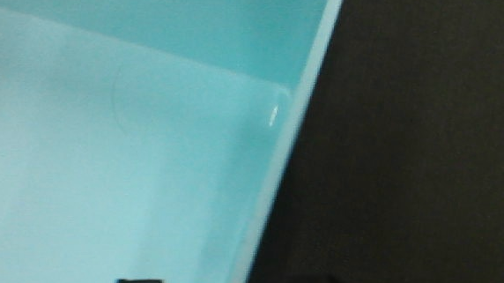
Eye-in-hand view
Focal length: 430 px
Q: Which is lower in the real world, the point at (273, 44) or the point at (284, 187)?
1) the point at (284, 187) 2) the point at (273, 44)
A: 1
